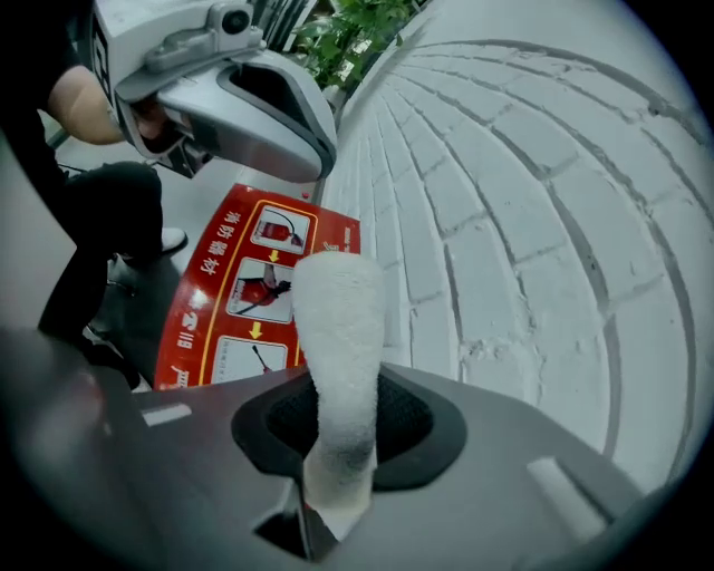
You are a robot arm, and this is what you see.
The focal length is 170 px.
Please determine how far apart the surface at 326,281 and the surface at 321,348 are.
1. 3.3 centimetres
2. 1.7 centimetres
Answer:
1. 3.3 centimetres
What's the camera depth reading for the surface at 326,281?
1. 8.0 centimetres
2. 12.4 centimetres
3. 19.4 centimetres
4. 5.1 centimetres
Answer:
1. 8.0 centimetres
What's the depth of the surface at 254,338 in this frame?
1. 7.9 centimetres
2. 14.3 centimetres
3. 26.0 centimetres
Answer:
2. 14.3 centimetres
How far away does the surface at 412,189 sit from the point where this was shot?
1. 15.8 centimetres
2. 43.0 centimetres
3. 26.1 centimetres
Answer:
3. 26.1 centimetres
What distance is the surface at 321,348 from the camera at?
1. 7.7 centimetres
2. 14.8 centimetres
Answer:
1. 7.7 centimetres
